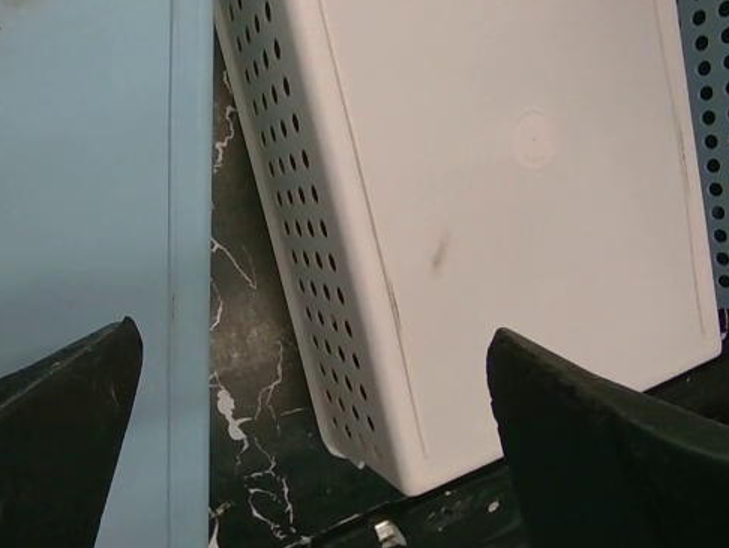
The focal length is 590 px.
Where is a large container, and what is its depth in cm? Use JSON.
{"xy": [459, 74], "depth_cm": 23.6}
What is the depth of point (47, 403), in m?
0.099
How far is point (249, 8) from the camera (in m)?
0.245
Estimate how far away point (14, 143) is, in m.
0.184
